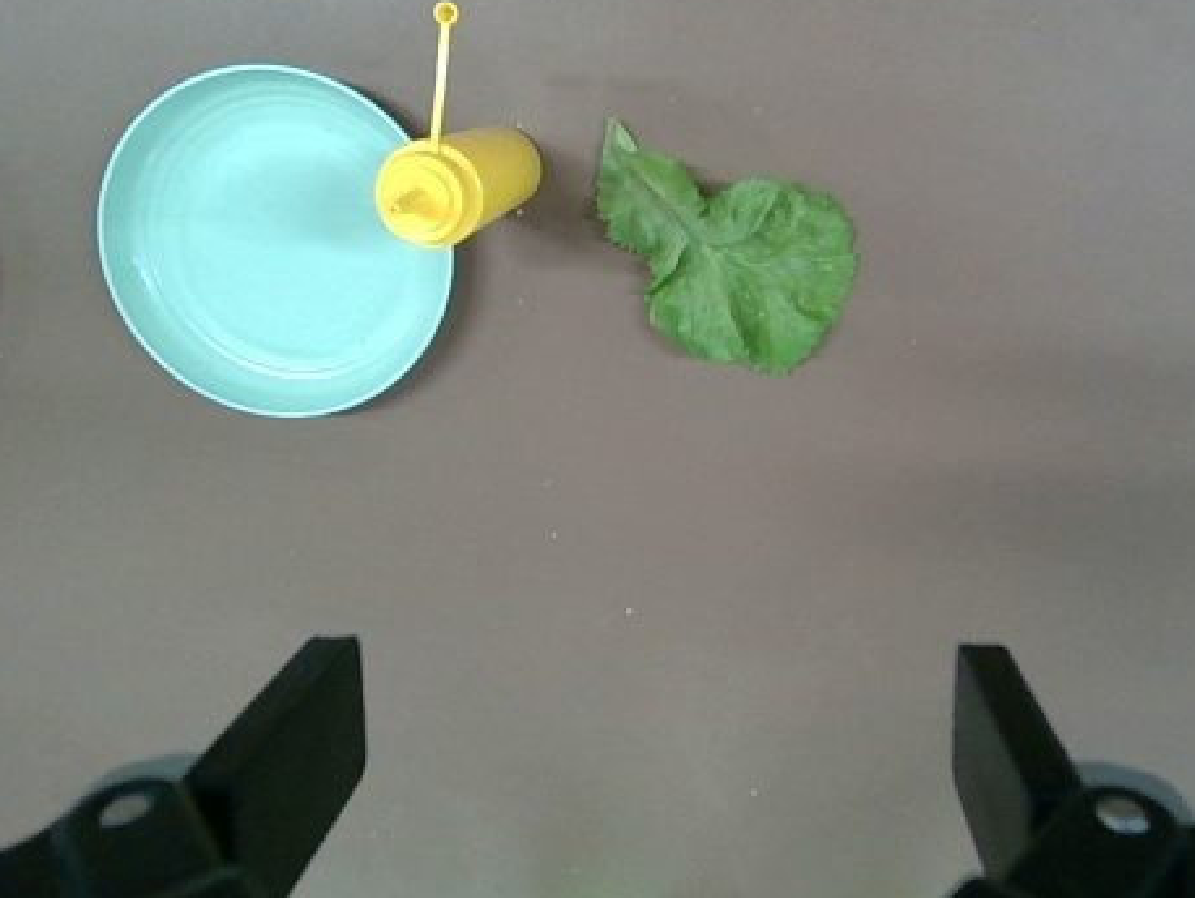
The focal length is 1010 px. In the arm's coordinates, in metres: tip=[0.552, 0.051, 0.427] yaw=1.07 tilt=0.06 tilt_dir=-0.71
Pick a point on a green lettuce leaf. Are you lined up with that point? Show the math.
Green lettuce leaf: at (755, 262)
Where the gripper would land: (716, 276)
Gap right in the image ≈ 0.022 m
Gap up in the image ≈ 0.008 m
Image right, in the arm's axes = (cos(yaw), sin(yaw)) = (cos(1.07), sin(1.07)) = (0.480, 0.877)
Image up, in the arm's axes = (-sin(yaw), cos(yaw)) = (-0.877, 0.480)
Move = gap right × image right + gap up × image up = 0.022 × (0.480, 0.877) + 0.008 × (-0.877, 0.480) = (0.004, 0.023) m
Target = tip + move = (0.552, 0.051) + (0.004, 0.023) = (0.556, 0.074) m
Length of the move = √(0.004² + 0.023²) = 0.023 m
Lined up (within 0.02 m)? 0.023 ≥ 0.02, so no
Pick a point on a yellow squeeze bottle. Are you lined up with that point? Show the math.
Yellow squeeze bottle: at (442, 189)
Where the gripper would land: (716, 276)
Gap right in the image ≈ -0.112 m
Gap up in the image ≈ 0.061 m
Image right, in the arm's axes = (cos(yaw), sin(yaw)) = (cos(1.07), sin(1.07)) = (0.480, 0.877)
Image up, in the arm's axes = (-sin(yaw), cos(yaw)) = (-0.877, 0.480)
Move = gap right × image right + gap up × image up = -0.112 × (0.480, 0.877) + 0.061 × (-0.877, 0.480) = (-0.107, -0.069) m
Target = tip + move = (0.552, 0.051) + (-0.107, -0.069) = (0.445, -0.018) m
Length of the move = √((-0.107)² + (-0.069)²) = 0.127 m
Lined up (within 0.02 m)? 0.127 ≥ 0.02, so no
